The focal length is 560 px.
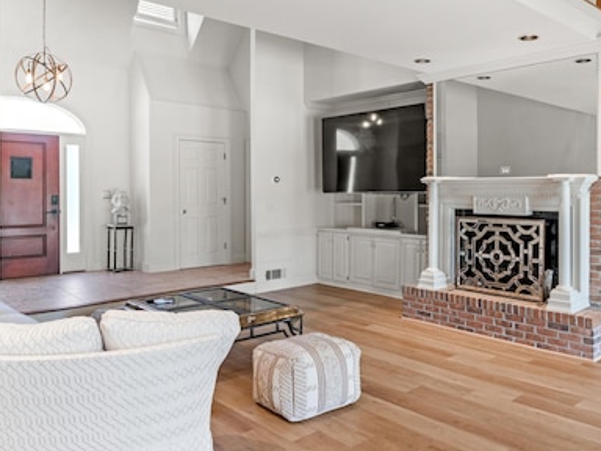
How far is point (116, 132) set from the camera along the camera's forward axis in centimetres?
836

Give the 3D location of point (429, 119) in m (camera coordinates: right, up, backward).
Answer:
(1.35, 1.10, -5.68)

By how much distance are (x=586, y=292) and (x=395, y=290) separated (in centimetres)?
249

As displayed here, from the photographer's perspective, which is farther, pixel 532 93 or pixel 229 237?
pixel 229 237

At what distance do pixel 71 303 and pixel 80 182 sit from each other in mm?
2719

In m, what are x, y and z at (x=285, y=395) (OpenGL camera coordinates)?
(-0.07, -0.95, -3.22)

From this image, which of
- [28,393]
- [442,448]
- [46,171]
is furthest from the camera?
[46,171]

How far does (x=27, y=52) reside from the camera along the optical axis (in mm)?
7446

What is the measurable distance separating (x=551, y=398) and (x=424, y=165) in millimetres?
3132

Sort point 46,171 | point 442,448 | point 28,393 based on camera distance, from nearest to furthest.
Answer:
point 28,393 < point 442,448 < point 46,171

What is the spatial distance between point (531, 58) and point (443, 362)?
2.73 metres

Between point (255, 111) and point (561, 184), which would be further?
point (255, 111)

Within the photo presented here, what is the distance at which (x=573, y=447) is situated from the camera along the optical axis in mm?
2801

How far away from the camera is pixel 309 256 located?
7554 mm

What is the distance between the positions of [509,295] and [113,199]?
5710mm

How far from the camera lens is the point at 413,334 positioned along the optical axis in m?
4.98

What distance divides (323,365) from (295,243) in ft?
13.8

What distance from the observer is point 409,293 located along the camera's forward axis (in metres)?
5.50

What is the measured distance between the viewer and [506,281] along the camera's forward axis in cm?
498

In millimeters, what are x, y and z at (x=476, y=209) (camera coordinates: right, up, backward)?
(1664, 156, -5145)

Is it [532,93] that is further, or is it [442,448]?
[532,93]

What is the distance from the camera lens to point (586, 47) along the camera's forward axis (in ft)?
14.3

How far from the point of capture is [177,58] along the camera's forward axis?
324 inches
